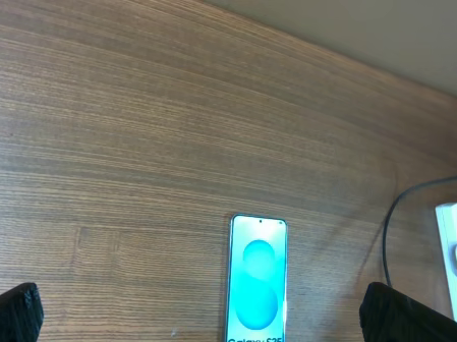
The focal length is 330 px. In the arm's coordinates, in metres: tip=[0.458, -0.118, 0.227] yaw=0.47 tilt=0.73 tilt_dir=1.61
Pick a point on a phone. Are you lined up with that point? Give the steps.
Phone: at (256, 300)
Spot straight below the gripper: (113, 265)
Offset right in the image: about 0.151 m
Offset up in the image: about -0.038 m
Image right, in the arm's axes = (cos(yaw), sin(yaw)) = (cos(0.47), sin(0.47)) = (0.892, 0.453)
Image up, in the arm's axes = (-sin(yaw), cos(yaw)) = (-0.453, 0.892)
Move = offset right * image right + offset up * image up = 0.151 * (0.892, 0.453) + (-0.038) * (-0.453, 0.892) = (0.152, 0.035) m
Goal = tip + move = (0.458, -0.118) + (0.152, 0.035) = (0.610, -0.083) m
Length of the move = sqrt(0.152^2 + 0.035^2) = 0.156 m
Lined up (within 0.02 m)? 0.156 >= 0.02, so no
